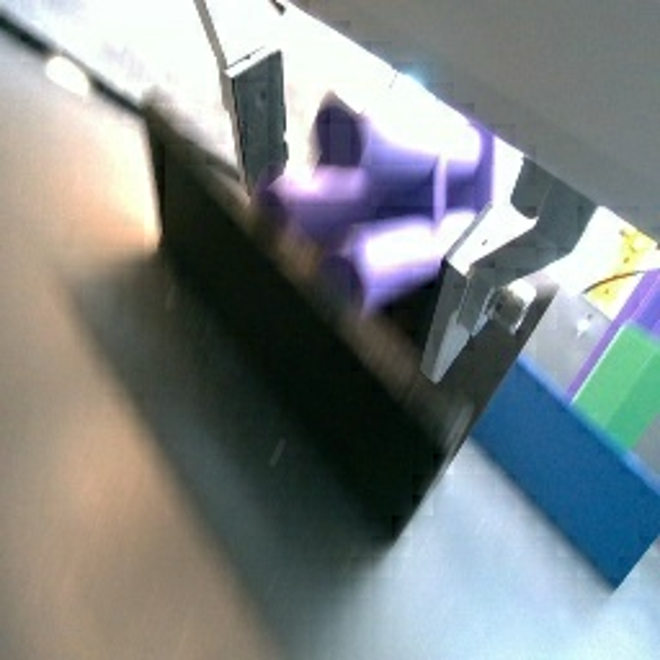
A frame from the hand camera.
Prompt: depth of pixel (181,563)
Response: 6.7 cm

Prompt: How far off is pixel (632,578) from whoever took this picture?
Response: 27.2 cm

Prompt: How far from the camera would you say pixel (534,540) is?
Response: 19.6 cm

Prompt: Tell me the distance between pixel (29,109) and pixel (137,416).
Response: 14.8 cm

